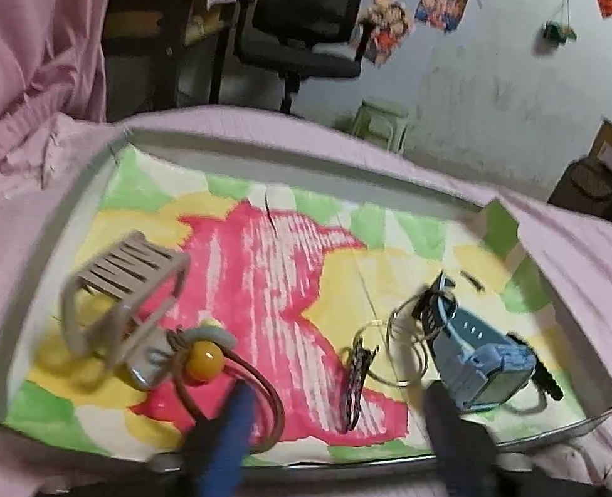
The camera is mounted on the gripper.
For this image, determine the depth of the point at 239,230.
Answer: 257 mm
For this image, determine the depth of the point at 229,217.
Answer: 268 mm
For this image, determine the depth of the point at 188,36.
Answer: 811 mm
